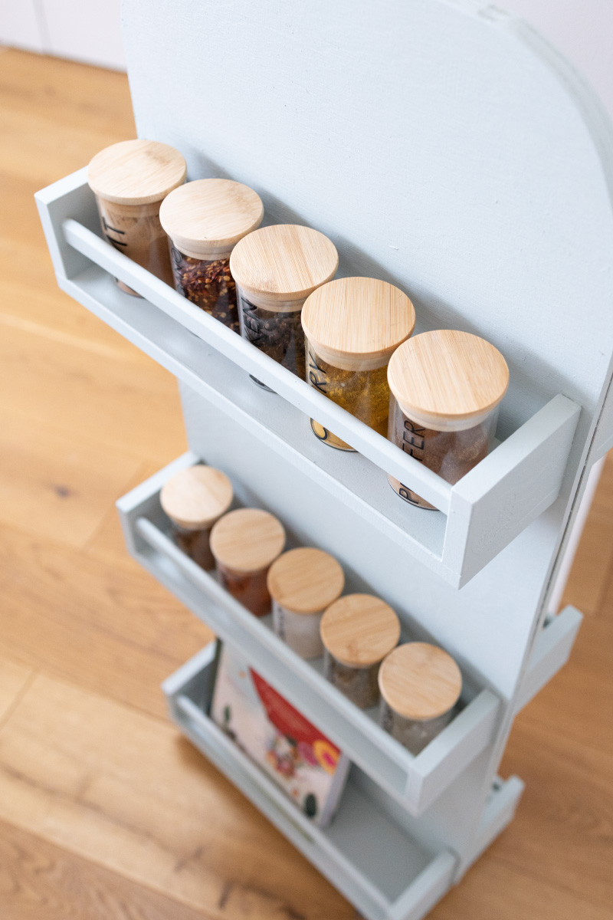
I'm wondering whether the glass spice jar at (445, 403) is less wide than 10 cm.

yes

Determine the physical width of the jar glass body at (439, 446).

5.7 cm

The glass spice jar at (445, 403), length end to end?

9.7 cm

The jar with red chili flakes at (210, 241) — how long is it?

8.2 cm

